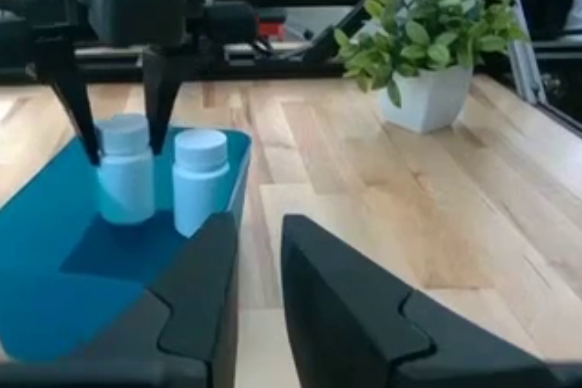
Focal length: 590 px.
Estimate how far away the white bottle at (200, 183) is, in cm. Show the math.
Physical size ≈ 3.0 cm
Edge pixels: (174, 183), (219, 183)
Size in pixels = 219 - 174 = 45 px
Distance = focal length · physical size / size in pixels = 590 · 3.0 / 45 = 39.3 cm
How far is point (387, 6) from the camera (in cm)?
58.9
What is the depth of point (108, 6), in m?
0.27
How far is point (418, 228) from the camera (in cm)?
44.4
